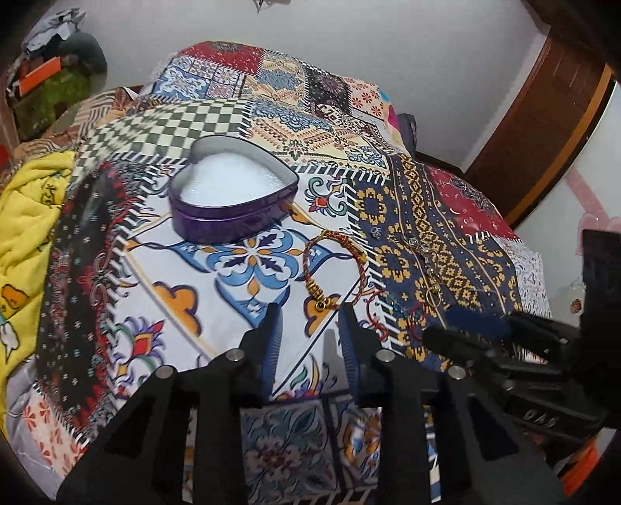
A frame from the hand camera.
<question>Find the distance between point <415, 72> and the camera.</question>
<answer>1.149 m</answer>
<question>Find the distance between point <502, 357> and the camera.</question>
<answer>0.096 m</answer>
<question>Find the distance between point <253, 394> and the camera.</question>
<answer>0.063 m</answer>
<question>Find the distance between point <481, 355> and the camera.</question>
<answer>0.104 m</answer>
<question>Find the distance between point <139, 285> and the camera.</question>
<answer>0.119 m</answer>
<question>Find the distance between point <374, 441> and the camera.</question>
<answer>0.103 m</answer>
